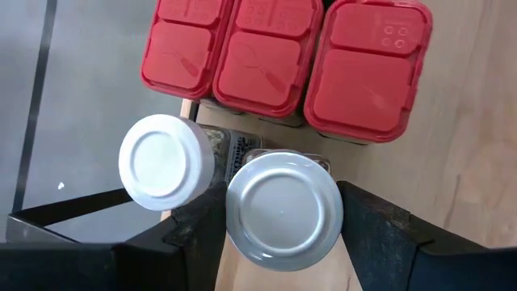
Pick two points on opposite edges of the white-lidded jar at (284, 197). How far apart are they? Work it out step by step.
True size: about 4.2 cm
Endpoints: (284, 151), (284, 270)
Apparent size = 270 - 151 = 119 px
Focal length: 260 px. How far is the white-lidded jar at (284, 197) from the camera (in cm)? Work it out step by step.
Depth = focal length * true size / apparent size = 260 * 4.2 / 119 = 9.2 cm
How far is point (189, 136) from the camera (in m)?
0.113
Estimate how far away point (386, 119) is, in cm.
11.4
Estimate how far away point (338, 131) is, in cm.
12.5
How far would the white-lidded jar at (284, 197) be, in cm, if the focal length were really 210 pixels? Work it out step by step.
Depth = focal length * true size / apparent size = 210 * 4.2 / 119 = 7.4 cm
